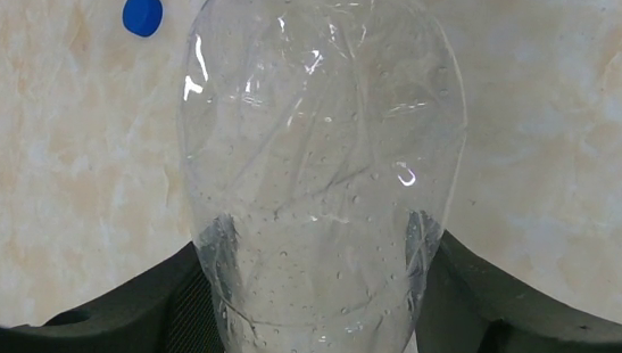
Q: Tell me how far into the scene the surface at (x=447, y=18) sits, measured from the camera. Report lengths in centimetres. A rough figure will do.
A: 23
Q: What's the distance from my viewpoint to the surface at (x=496, y=89)? Report lengths in centimetres. A rough figure will do.
A: 22
Q: How far away does the surface at (x=549, y=239) sit from the point where this was shot? Report lengths in centimetres. A rough figure will do.
A: 20
